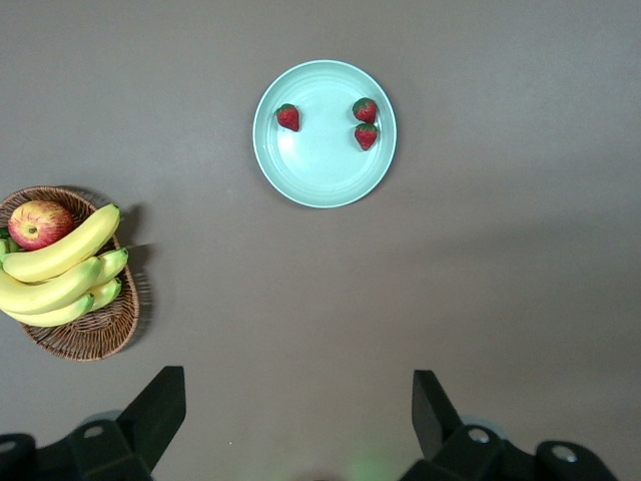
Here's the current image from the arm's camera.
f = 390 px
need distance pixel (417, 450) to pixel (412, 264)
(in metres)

Approximately 0.333 m.

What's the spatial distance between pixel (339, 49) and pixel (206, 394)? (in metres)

0.581 m

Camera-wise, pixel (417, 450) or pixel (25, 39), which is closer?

Closer: pixel (25, 39)

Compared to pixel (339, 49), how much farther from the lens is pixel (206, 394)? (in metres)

Roughly 0.119 m farther from the camera.

